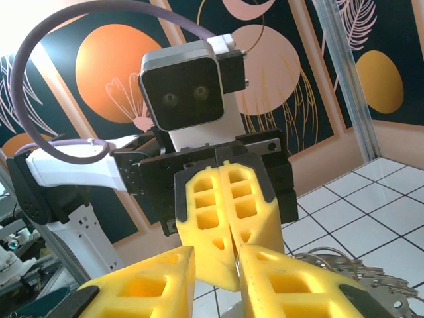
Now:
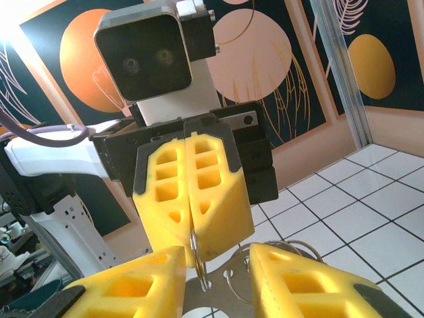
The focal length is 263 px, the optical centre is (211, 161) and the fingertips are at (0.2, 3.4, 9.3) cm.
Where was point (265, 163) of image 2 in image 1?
[287, 187]
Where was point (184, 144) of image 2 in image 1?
[218, 173]
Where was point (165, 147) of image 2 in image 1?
[200, 175]
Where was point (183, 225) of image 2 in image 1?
[227, 252]
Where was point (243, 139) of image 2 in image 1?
[267, 164]
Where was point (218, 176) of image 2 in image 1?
[254, 205]
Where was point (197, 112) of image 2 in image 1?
[225, 139]
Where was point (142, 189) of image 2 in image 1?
[184, 217]
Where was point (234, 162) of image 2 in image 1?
[268, 193]
